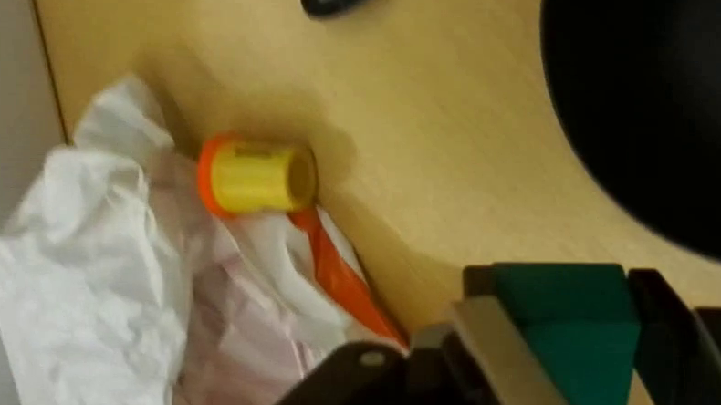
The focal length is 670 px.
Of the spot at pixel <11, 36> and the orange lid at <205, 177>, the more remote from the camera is the spot at pixel <11, 36>.
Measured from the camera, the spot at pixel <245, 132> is 446 mm away.
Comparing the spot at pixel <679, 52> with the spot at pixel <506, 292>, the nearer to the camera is the spot at pixel <506, 292>.
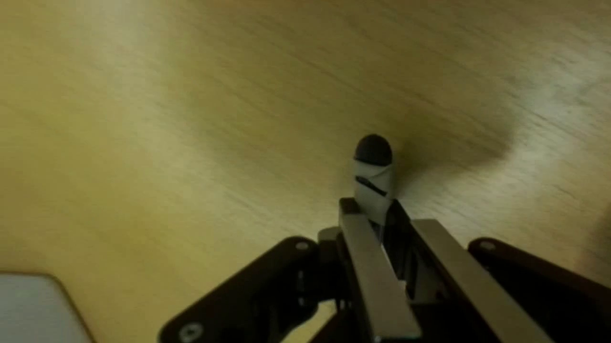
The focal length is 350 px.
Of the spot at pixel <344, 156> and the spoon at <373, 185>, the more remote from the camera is the spot at pixel <344, 156>.
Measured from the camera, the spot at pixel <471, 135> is 161 mm away.
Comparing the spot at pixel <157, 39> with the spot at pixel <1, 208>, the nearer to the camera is the spot at pixel <157, 39>.
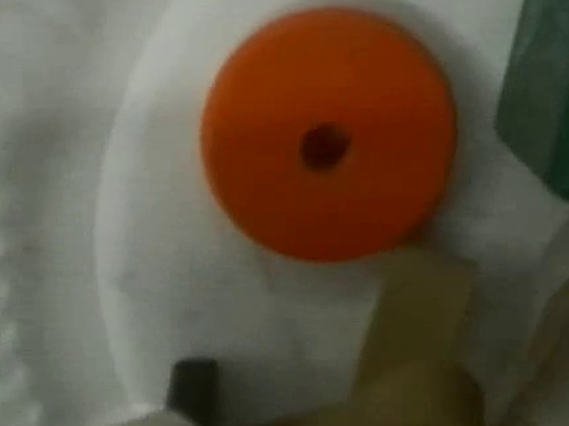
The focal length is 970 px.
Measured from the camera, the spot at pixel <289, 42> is 144 mm away.
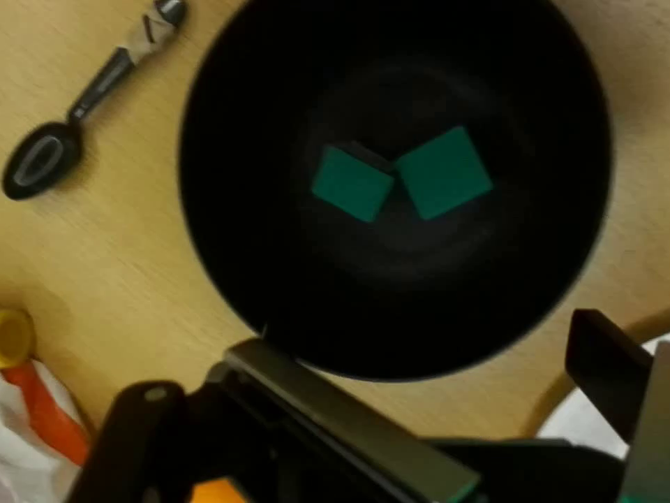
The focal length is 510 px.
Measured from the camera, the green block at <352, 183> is 232 mm away.
